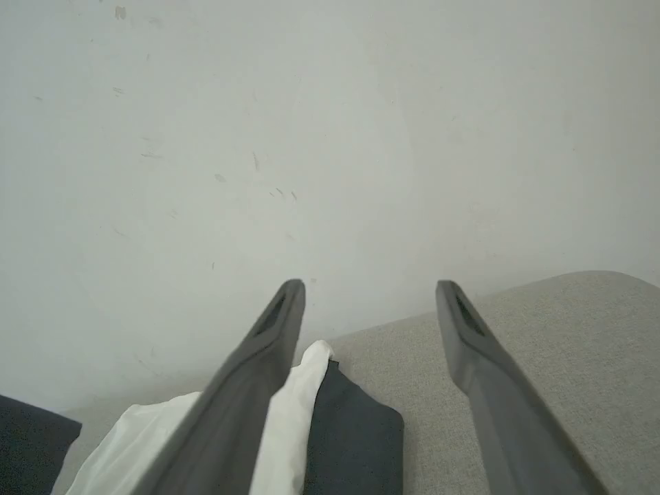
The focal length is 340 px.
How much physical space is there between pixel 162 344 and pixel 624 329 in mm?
729

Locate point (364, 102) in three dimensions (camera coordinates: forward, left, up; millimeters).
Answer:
(478, -49, 207)

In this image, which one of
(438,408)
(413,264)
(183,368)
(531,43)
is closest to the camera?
(438,408)

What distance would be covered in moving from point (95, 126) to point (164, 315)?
332 millimetres

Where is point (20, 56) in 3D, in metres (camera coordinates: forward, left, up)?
(0.504, 0.439, 0.271)

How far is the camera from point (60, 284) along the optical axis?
0.649 metres

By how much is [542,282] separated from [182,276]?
0.575 m

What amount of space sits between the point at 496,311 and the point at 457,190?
7.96 inches

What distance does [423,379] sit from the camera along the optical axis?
339mm

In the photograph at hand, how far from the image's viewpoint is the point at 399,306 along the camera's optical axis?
1.977 ft

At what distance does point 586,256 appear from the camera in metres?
0.532

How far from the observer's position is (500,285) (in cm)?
56.8

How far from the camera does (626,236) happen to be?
51.1 centimetres

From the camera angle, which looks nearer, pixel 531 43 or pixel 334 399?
pixel 334 399

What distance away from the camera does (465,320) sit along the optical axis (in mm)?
87

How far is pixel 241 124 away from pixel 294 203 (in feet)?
0.448

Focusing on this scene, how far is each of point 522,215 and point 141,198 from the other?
60.9 cm

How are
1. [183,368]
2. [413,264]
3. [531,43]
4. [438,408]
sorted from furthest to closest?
[183,368], [413,264], [531,43], [438,408]

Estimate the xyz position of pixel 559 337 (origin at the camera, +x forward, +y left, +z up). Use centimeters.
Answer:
(32.6, -23.8, -9.5)

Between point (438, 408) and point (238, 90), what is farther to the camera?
point (238, 90)

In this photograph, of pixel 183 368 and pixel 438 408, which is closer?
pixel 438 408

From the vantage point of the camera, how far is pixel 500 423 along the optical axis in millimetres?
62

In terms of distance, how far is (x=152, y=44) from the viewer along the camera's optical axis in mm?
481
